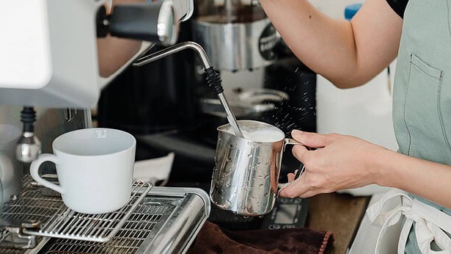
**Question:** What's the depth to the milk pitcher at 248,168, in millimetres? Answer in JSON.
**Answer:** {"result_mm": 1209}

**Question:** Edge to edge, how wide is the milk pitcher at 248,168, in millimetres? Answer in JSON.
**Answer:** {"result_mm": 76}

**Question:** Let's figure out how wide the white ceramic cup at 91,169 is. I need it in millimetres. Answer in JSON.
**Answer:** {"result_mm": 90}

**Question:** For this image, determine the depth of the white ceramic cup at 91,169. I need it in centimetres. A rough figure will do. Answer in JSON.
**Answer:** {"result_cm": 112}

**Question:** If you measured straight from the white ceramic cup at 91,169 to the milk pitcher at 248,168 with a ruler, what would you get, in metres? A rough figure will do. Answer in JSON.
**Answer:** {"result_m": 0.19}

